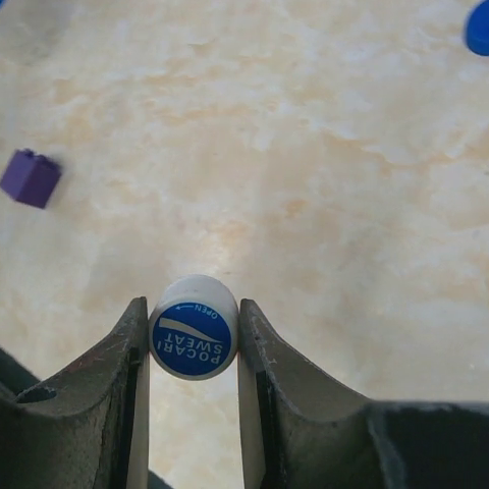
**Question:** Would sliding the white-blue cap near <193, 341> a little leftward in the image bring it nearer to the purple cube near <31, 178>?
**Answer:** Yes

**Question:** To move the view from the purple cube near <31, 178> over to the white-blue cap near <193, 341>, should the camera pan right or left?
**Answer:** Right

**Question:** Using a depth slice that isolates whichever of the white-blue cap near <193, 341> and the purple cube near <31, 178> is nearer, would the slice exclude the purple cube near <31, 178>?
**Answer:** Yes

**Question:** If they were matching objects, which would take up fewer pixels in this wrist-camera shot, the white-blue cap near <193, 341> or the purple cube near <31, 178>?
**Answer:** The purple cube

